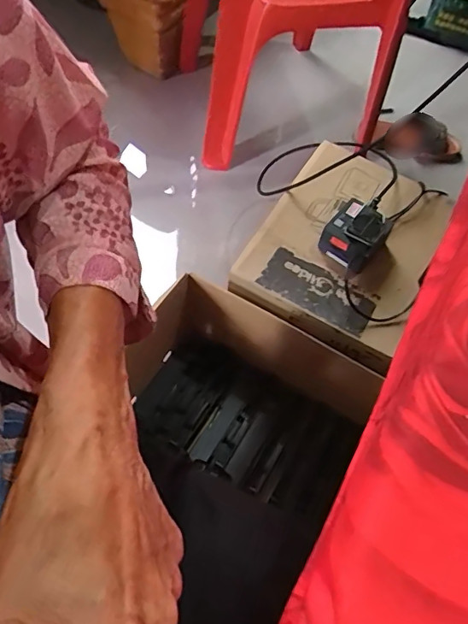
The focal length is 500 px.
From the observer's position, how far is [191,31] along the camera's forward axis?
1.093 meters

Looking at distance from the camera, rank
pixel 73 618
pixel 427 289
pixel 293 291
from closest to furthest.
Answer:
pixel 73 618, pixel 427 289, pixel 293 291

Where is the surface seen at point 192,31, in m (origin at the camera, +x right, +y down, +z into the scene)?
(-0.091, -0.619, 1.094)

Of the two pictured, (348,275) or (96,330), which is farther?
(348,275)

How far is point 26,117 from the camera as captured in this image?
9.05 inches

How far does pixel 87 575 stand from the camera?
0.621 feet

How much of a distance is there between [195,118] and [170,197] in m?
0.190

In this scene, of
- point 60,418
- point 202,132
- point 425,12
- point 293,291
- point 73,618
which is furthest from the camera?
point 425,12

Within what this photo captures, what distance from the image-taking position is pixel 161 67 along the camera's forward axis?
113.3 centimetres

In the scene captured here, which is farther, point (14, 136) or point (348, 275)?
point (348, 275)

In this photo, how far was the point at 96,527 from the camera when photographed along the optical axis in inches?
7.68

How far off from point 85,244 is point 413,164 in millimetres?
1243

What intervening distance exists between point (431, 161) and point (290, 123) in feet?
1.317

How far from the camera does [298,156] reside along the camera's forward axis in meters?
1.013

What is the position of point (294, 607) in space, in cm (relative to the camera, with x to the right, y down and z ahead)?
(3.7, 18.0, 30.3)

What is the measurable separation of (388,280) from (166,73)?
2.539ft

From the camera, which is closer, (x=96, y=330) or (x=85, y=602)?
(x=85, y=602)

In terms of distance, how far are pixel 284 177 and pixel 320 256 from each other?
34.1cm

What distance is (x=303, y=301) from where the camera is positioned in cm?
68.9

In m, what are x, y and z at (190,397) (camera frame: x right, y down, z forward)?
(-0.072, 0.139, 0.811)

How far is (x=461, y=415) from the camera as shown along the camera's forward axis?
27.6 cm

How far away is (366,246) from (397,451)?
46.8 cm

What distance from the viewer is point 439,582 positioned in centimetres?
23.1
